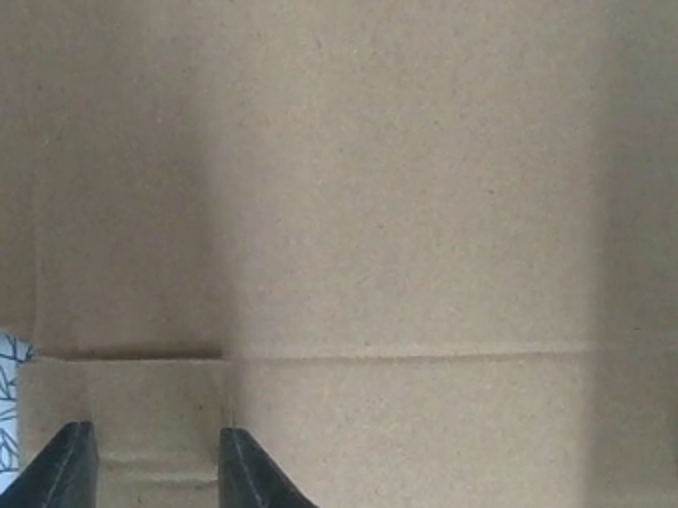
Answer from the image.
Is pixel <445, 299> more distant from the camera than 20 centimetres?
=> No
